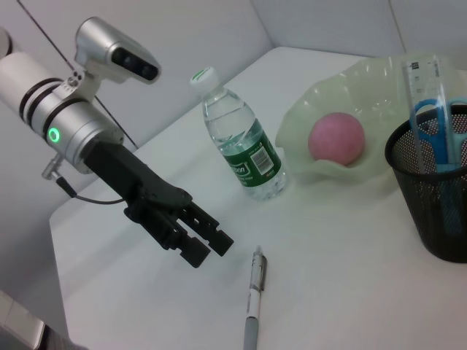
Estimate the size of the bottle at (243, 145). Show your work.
Physical span ≈ 17.9 cm
Endpoints: (199, 71), (274, 196)
Span in pixels = √((274 − 199)² + (196 − 71)²) = 146 px
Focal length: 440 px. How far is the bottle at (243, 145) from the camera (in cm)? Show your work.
Depth = focal length × physical span ÷ span in pixels = 440 × 17.9 ÷ 146 = 53.9 cm
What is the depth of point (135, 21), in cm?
84.8
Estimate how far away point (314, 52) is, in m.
0.84
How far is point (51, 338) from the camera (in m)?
1.93
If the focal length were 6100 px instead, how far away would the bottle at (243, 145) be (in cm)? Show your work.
Depth = focal length × physical span ÷ span in pixels = 6100 × 17.9 ÷ 146 = 747.9 cm
